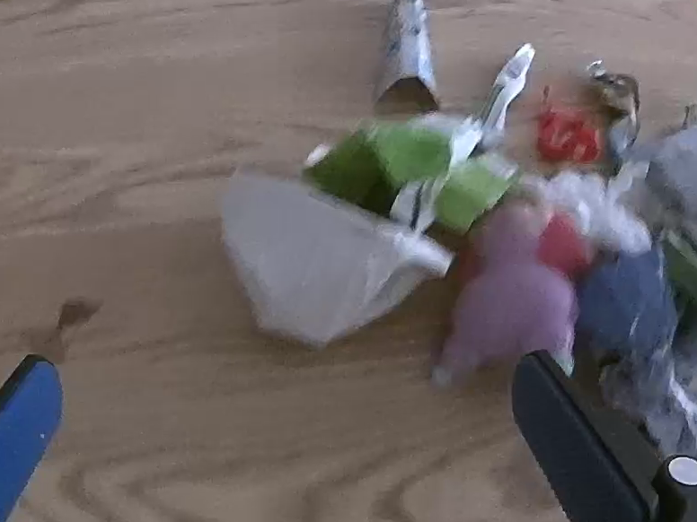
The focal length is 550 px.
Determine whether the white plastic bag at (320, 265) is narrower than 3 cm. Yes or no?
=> no
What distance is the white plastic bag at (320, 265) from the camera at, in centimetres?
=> Estimated at 17.9 cm.
